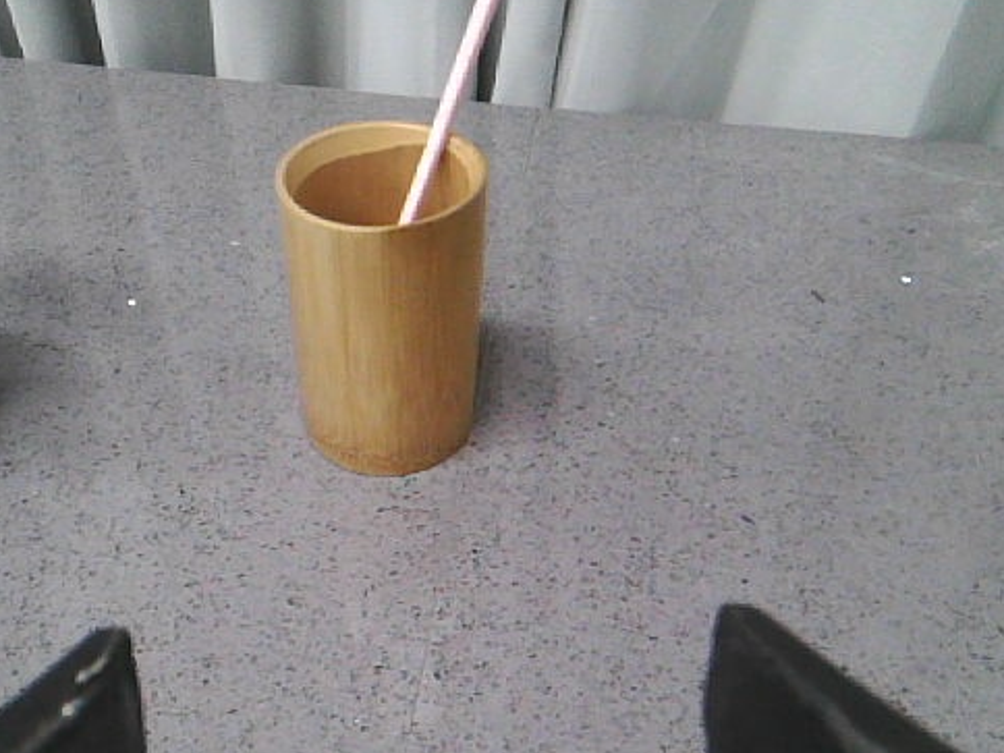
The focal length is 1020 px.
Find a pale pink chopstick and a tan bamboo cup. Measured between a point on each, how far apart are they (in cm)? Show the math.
Pale pink chopstick: pixel (420, 173), depth ≈ 40.9 cm
Tan bamboo cup: pixel (384, 293), depth ≈ 37.5 cm
Gap across the image ≈ 5.4 cm
Depth gap = 40.9 − 37.5 = 3.4 cm
Distance = √(gap across the image² + depth gap²) = √(5.4² + 3.4²) = 6.4 cm
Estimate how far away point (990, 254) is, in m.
0.577
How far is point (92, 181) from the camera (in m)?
0.628
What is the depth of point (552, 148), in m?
0.661
